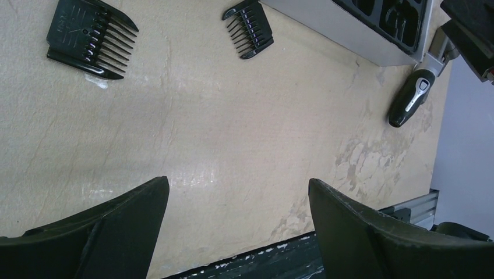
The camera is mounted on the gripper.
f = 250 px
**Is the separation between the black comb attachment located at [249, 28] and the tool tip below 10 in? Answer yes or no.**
Yes.

